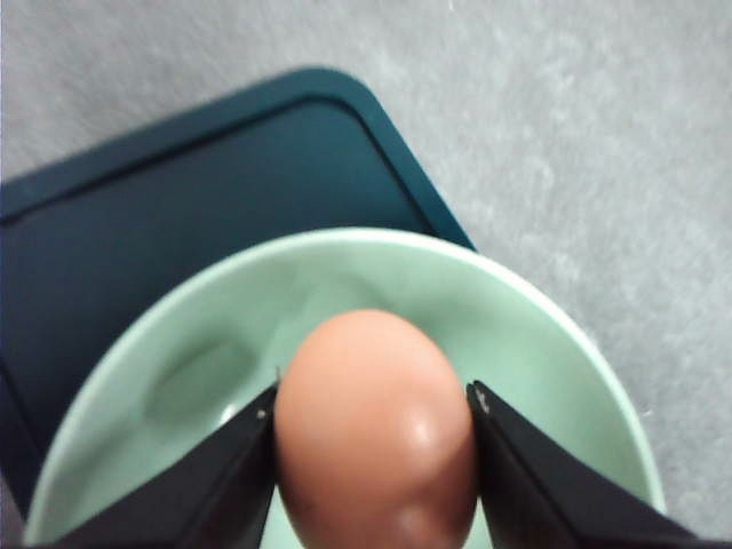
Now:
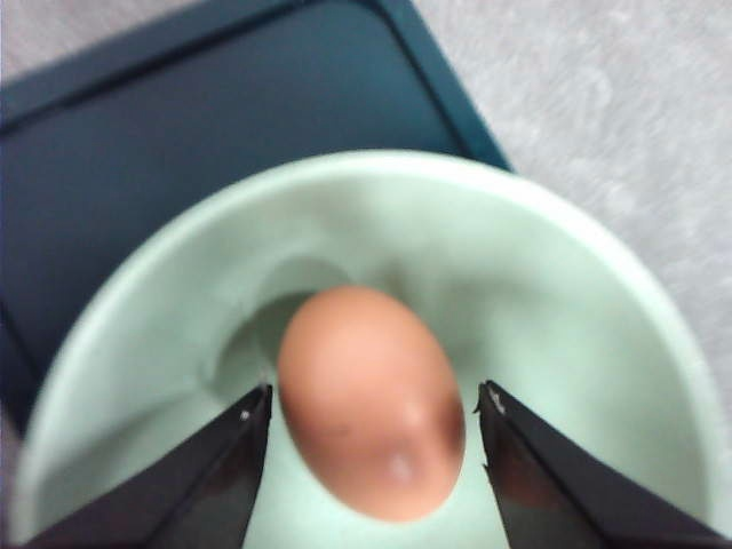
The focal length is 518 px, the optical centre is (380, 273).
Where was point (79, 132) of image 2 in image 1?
[88, 216]
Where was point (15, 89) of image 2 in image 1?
[32, 180]
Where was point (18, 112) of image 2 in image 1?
[34, 200]
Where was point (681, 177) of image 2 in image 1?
[619, 248]
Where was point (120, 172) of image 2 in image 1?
[124, 251]
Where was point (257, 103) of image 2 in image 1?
[248, 190]
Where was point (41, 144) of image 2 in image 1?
[53, 228]
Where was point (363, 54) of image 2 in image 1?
[339, 148]
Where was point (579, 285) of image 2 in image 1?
[527, 342]
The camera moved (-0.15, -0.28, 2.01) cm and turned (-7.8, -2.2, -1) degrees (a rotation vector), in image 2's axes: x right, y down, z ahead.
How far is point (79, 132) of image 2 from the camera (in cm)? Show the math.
Same point in image 1: (88, 216)
Lens distortion: small
Without the rotation = (88, 216) rotated by (7.8, 2.2, 1) degrees = (108, 140)
Disparity in x = 108 - 79 = 29 px
Pixels from centre = 108 - 380 = -272 px
Depth = (focal length · move right - pixels from centre · move ahead) / disparity = (518 · (-0.15) - (-272) · 2.01) / 29 = (-77.7 - (-546.72)) / 29 = 469.02 / 29 = 16.2 cm
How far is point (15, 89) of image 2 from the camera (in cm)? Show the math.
Same point in image 1: (32, 180)
Lens distortion: small
Without the rotation = (32, 180) rotated by (7.8, 2.2, 1) degrees = (51, 102)
Disparity in x = 51 - 15 = 36 px
Pixels from centre = 51 - 380 = -329 px
Depth = (focal length · move right - pixels from centre · move ahead) / disparity = (518 · (-0.15) - (-329) · 2.01) / 36 = (-77.7 - (-661.29)) / 36 = 583.59 / 36 = 16.2 cm
